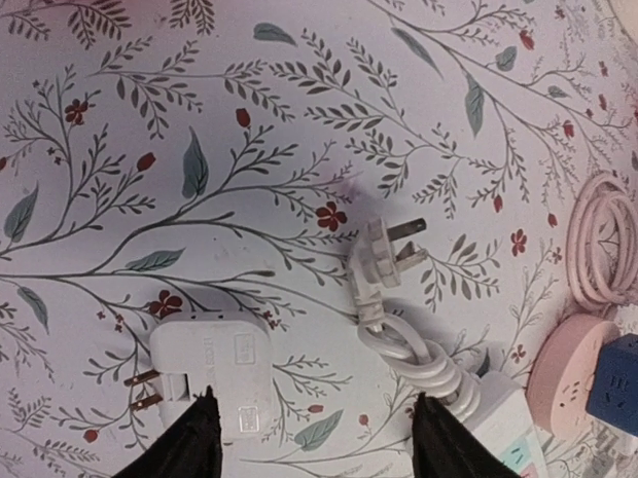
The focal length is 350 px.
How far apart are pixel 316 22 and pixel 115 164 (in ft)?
0.409

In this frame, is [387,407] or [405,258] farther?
[387,407]

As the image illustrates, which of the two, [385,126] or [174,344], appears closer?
[174,344]

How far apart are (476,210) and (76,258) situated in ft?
0.710

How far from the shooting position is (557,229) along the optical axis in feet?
0.696

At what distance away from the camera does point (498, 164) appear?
194 mm

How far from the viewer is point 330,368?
0.576 ft

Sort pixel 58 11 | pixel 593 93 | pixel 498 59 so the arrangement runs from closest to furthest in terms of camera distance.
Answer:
pixel 58 11, pixel 498 59, pixel 593 93

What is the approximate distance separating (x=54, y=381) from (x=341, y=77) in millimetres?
221

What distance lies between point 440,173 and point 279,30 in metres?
0.116

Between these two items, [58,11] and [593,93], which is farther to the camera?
[593,93]

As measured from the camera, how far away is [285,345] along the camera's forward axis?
0.169 m

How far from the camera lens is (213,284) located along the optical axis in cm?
15.8

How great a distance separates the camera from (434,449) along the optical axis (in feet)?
0.245

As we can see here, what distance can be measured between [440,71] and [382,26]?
4.3cm

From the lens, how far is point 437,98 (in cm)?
18.1

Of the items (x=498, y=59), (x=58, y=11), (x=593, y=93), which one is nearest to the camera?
(x=58, y=11)

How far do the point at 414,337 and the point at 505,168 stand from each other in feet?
0.396

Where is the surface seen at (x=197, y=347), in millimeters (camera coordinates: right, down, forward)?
(-53, 48, 142)

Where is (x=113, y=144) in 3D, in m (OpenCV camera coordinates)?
(-0.097, -0.045, 0.142)

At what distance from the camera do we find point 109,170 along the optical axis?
0.143 m

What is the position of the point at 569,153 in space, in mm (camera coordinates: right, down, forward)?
(189, -64, 213)

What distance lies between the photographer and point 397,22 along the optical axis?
17.3 centimetres
